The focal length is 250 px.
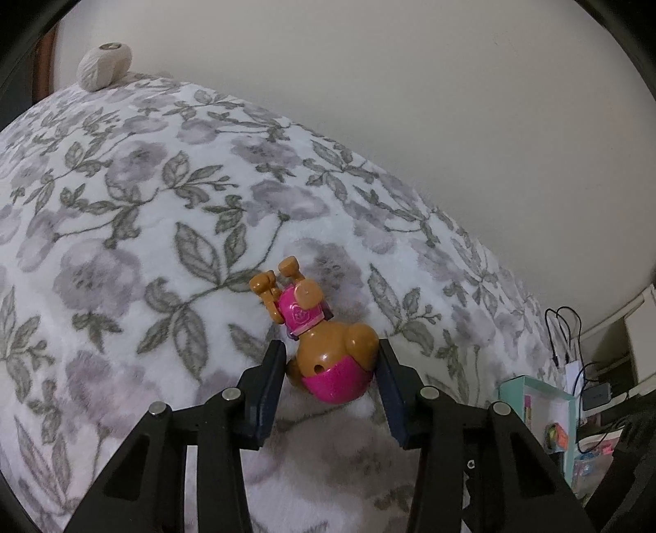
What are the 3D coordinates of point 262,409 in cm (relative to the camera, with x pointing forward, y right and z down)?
(7.2, -2.1, 4.1)

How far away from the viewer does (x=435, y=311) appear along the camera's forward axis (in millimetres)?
205

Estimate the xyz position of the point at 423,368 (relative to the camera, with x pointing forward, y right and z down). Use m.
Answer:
(0.171, 0.072, 0.064)

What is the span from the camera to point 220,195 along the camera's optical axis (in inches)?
6.99

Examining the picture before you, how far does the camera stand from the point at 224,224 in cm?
16.6

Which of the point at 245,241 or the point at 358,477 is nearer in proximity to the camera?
the point at 358,477

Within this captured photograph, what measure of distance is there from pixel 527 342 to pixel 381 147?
33.2 centimetres

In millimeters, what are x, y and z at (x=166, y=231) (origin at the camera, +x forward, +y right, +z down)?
(145, -110, -35)

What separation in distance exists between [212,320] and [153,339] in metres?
0.037

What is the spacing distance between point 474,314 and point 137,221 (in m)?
0.308

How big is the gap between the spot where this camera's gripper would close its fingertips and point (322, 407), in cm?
3.7

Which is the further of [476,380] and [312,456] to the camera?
[476,380]

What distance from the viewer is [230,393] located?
75 millimetres

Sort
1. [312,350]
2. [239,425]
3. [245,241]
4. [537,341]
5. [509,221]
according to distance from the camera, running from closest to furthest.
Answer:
[239,425]
[312,350]
[245,241]
[537,341]
[509,221]

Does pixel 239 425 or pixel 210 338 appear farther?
pixel 210 338

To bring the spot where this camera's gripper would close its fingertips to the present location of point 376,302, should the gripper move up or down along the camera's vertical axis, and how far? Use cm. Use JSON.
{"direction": "up", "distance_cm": 2.0}

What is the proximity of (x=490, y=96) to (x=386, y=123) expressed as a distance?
0.498ft

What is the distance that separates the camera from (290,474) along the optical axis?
0.104 m

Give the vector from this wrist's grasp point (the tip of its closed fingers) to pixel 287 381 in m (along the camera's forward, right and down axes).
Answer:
(0.001, -0.022, 0.020)

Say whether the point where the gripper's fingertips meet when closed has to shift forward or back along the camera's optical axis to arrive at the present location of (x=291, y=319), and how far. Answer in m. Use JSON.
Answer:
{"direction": "back", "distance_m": 0.020}

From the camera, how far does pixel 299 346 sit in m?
0.112

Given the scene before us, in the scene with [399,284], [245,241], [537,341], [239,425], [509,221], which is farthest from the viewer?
[509,221]

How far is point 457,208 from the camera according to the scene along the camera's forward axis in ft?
1.067

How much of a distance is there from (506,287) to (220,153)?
0.391m

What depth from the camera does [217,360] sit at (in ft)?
0.399

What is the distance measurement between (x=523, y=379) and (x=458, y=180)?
267mm

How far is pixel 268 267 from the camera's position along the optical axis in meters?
0.163
